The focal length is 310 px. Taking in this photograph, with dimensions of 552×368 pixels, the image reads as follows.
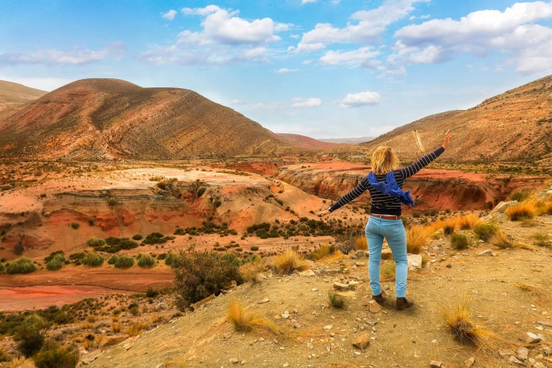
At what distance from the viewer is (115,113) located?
3130 inches

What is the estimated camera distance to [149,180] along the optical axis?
31.9m

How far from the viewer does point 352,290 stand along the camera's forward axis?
18.5 ft

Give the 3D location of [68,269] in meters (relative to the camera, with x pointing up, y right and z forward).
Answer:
(-5.28, -12.78, 19.27)

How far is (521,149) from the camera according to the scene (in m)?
46.1

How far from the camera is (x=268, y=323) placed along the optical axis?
4598 millimetres

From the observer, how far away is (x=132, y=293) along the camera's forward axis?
1552 centimetres

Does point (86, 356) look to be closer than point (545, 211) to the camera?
Yes

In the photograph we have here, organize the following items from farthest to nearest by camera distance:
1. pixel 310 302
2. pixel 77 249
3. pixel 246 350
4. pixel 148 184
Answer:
pixel 148 184 > pixel 77 249 > pixel 310 302 > pixel 246 350

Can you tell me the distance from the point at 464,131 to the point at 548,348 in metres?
65.4

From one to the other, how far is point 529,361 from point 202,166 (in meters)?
52.7

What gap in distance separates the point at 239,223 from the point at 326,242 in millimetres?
9265

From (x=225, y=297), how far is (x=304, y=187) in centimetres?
3992

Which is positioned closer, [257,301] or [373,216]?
[373,216]

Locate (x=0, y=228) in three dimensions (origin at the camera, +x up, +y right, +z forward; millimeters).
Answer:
(-3031, -18960, 21484)

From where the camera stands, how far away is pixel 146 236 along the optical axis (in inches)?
1034

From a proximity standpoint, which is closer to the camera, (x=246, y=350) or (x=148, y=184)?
(x=246, y=350)

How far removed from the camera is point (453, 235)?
26.3ft

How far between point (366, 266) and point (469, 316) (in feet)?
10.6

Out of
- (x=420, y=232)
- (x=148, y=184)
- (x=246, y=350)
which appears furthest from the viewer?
(x=148, y=184)

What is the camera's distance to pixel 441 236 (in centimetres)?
917

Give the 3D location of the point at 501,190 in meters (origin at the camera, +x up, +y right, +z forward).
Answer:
(-0.65, 21.84, 30.23)

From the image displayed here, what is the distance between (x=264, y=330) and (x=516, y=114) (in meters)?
66.2
